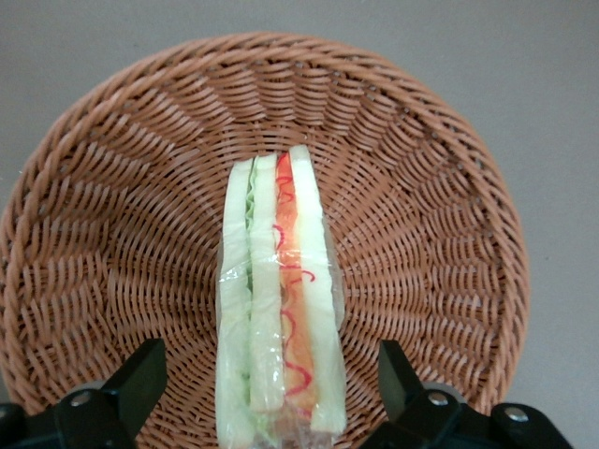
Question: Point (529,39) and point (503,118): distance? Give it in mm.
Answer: 55 mm

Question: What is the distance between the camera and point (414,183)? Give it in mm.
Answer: 229 mm

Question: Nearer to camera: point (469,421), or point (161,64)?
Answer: Point (469,421)

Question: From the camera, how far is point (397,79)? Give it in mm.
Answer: 190 mm

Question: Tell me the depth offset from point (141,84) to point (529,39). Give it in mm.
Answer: 65 mm

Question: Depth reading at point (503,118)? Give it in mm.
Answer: 253 mm

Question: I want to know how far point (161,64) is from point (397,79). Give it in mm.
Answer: 122 mm

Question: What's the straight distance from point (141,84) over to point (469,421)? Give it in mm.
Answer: 199 mm

